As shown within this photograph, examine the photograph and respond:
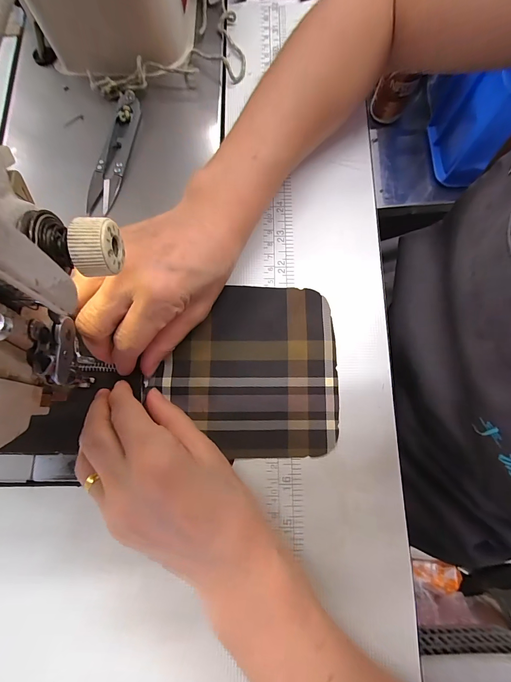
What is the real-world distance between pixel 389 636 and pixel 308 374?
0.160 m

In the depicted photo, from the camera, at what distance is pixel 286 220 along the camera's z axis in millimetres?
255

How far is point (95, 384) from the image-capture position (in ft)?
0.728

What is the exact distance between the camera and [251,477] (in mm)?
215

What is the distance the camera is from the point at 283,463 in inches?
8.52

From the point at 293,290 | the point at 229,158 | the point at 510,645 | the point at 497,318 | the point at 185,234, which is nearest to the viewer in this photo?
the point at 497,318

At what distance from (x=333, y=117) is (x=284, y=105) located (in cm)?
5.6

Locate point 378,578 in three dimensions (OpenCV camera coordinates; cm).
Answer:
(7.6, 14.6, 20.1)

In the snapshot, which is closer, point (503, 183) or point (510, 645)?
point (503, 183)

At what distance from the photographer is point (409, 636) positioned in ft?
0.623

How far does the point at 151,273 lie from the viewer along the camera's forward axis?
0.556 feet

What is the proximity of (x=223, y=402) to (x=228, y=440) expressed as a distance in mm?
25

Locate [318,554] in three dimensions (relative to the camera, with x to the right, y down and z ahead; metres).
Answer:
(0.039, 0.134, 0.205)

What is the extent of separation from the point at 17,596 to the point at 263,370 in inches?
8.10

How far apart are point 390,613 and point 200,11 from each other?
0.489 m

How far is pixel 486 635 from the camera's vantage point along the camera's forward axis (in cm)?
36.8

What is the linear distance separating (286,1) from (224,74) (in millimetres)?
103

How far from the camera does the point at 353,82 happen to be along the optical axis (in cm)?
23.6

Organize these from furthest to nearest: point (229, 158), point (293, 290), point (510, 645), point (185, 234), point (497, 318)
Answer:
point (510, 645)
point (293, 290)
point (229, 158)
point (185, 234)
point (497, 318)

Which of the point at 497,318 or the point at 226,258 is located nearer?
the point at 497,318

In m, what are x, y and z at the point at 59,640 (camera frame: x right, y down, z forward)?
(-0.117, 0.179, 0.196)

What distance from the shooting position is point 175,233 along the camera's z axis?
0.619 feet

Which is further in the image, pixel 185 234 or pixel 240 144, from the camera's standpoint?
pixel 240 144
